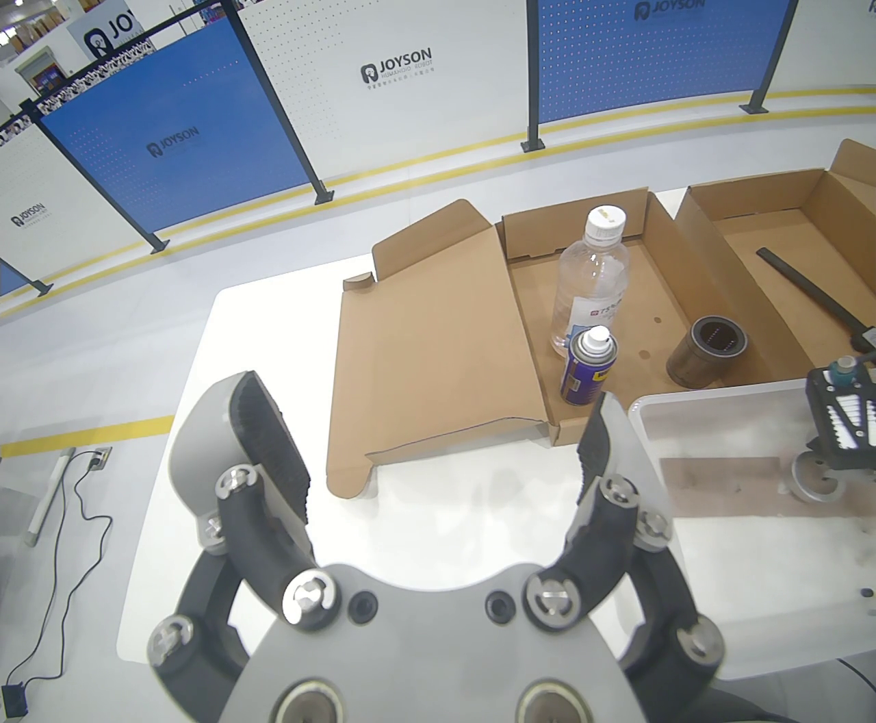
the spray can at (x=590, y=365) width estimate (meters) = 0.040
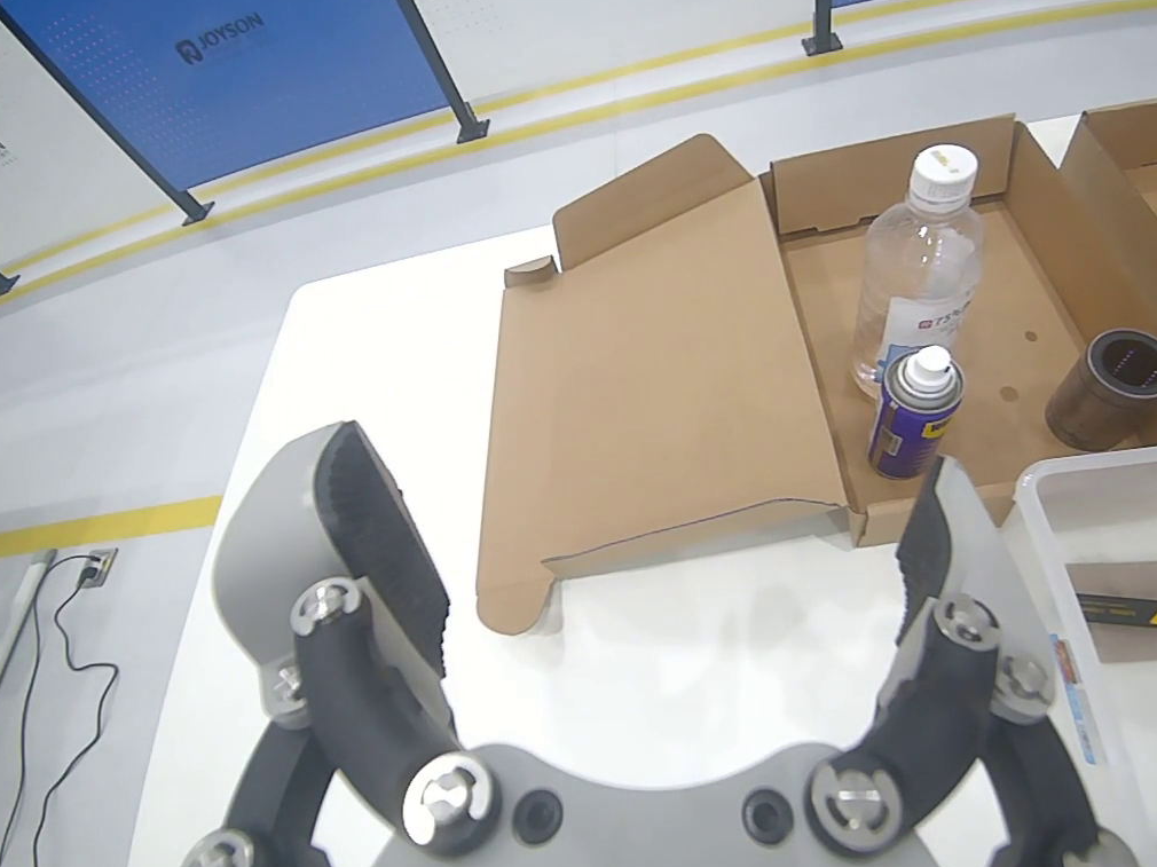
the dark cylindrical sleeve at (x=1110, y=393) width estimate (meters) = 0.054
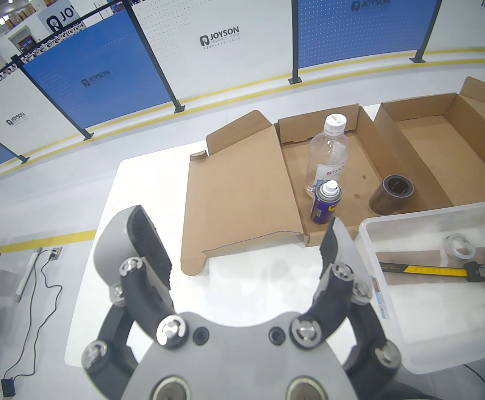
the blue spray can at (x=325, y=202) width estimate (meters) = 0.040
